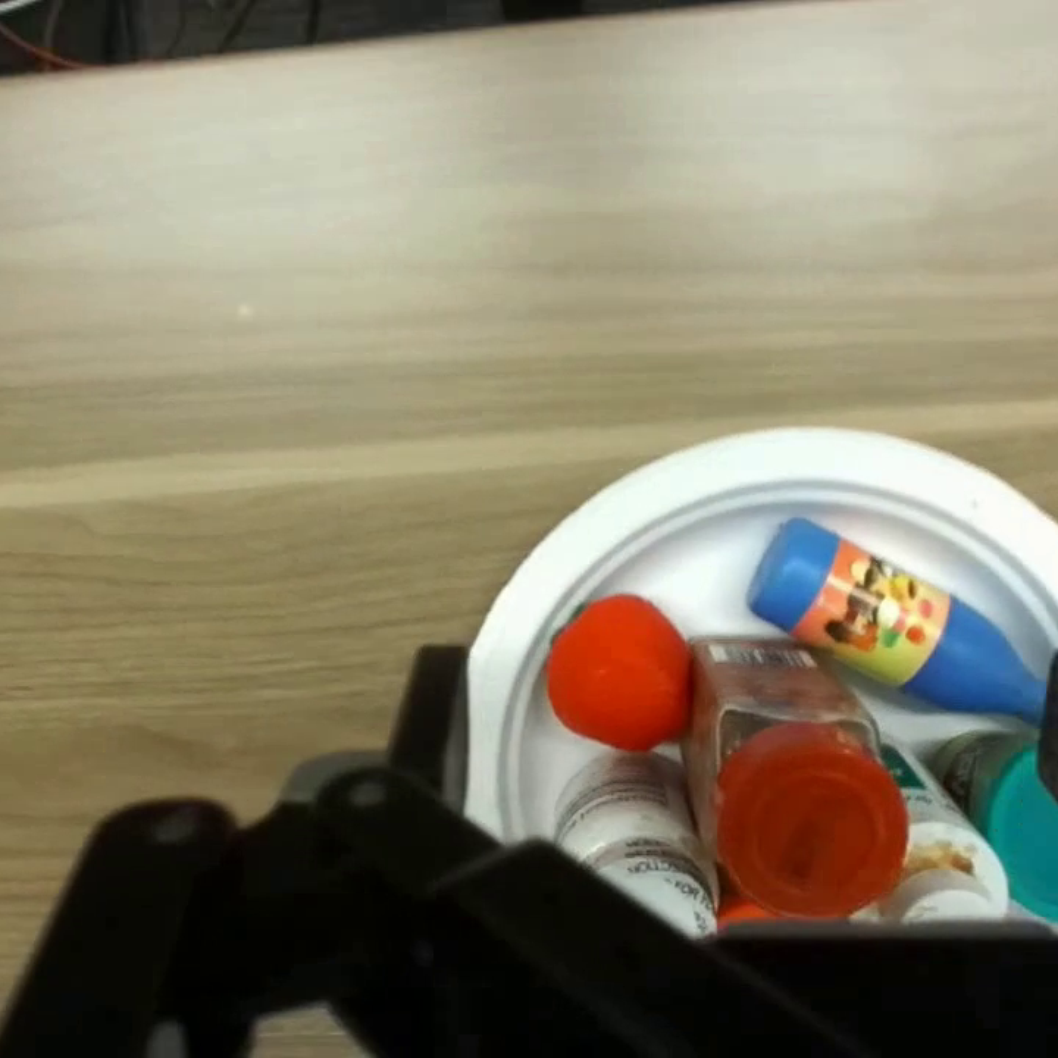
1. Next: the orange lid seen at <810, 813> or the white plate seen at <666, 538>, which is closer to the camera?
orange lid
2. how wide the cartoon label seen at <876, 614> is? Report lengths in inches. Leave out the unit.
1.4
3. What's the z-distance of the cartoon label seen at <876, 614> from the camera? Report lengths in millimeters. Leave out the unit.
307
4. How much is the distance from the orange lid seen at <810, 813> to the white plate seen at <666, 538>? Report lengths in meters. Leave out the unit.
0.115
